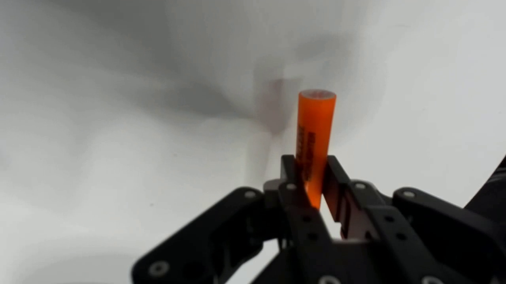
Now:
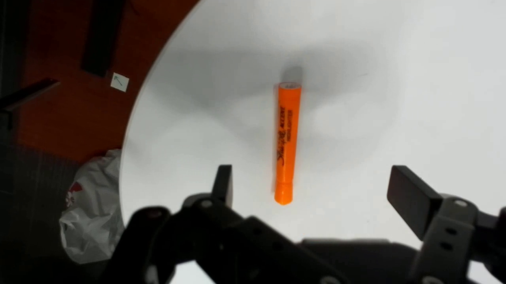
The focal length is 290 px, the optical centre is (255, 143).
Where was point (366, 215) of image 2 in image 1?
[148, 197]
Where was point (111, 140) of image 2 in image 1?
out of view
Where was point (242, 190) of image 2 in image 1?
out of view
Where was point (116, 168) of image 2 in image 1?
out of view
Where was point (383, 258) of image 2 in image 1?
on the gripper
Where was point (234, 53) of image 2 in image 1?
out of view
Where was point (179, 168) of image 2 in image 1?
out of view
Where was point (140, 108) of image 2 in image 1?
out of view
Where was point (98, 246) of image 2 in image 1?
out of view
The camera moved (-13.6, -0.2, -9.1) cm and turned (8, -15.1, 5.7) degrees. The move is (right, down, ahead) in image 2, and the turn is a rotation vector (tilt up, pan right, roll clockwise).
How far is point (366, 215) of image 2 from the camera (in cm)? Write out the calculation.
Same point in image 1: (148, 197)
Lens distortion: small
With the camera's turn undone = (148, 197) rotated by (-8, 15.1, -5.7) degrees = (234, 243)
Parallax in x = 234 − 366 = -132 px
Pixels from centre = 234 − 255 = -21 px
Depth = (focal length × move right − pixels from centre × move ahead) ÷ parallax = (290 × (-13.6) − (-21) × (-9.1)) ÷ (-132) = (-3944 − 191.1) ÷ (-132) = -4135.1 ÷ (-132) = 31.3 cm
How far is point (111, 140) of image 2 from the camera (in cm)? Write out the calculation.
Same point in image 1: out of view, so can't triangulate
Depth by eye ≈ 101.6 cm
